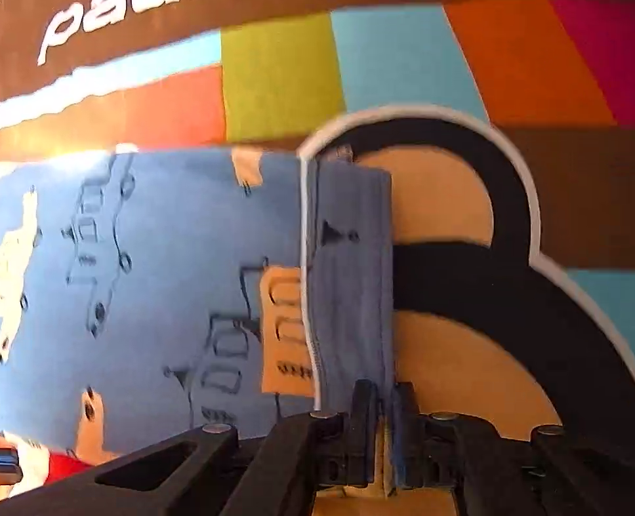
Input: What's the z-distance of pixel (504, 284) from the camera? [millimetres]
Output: 167
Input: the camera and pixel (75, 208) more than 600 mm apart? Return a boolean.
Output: False
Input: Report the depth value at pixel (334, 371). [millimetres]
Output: 163
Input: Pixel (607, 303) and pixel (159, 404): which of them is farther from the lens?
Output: pixel (159, 404)
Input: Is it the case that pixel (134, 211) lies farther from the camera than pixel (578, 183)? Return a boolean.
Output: True
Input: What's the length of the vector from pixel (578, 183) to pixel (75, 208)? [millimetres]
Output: 245
